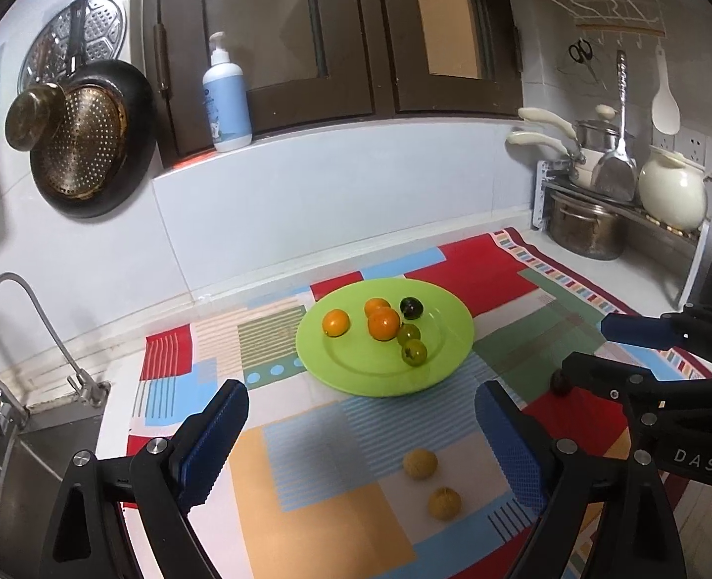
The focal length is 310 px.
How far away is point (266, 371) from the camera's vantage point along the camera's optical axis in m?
0.349

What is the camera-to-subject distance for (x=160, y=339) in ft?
1.319

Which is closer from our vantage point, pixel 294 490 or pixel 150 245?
pixel 294 490

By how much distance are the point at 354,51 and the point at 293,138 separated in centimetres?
20.8

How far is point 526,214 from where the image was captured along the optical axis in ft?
1.951

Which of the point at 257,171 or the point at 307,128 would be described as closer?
the point at 257,171

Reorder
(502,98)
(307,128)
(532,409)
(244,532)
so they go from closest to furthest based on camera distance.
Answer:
(244,532) < (532,409) < (307,128) < (502,98)

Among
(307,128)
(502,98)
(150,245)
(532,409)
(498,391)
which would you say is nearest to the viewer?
(498,391)

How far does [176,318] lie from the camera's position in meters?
0.418

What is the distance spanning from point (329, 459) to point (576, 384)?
0.697 feet

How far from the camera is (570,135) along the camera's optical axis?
42.7 centimetres

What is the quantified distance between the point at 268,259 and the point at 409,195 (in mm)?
255

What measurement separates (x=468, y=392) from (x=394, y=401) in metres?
0.078

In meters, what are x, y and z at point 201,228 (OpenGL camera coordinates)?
(-0.222, 0.089, -0.392)

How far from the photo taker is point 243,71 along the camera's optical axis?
0.369 meters

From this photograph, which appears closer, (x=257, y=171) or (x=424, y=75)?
(x=257, y=171)

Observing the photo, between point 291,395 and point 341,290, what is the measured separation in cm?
18.2

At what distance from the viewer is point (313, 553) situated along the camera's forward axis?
0.543 feet

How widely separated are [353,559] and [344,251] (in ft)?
1.390

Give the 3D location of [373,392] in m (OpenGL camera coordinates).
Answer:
(0.017, -0.100, -0.283)

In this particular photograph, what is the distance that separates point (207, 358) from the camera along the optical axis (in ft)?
1.244

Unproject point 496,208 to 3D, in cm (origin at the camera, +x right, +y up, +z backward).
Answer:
(29.5, 17.3, -57.6)

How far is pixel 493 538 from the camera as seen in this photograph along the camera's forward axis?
0.508 feet
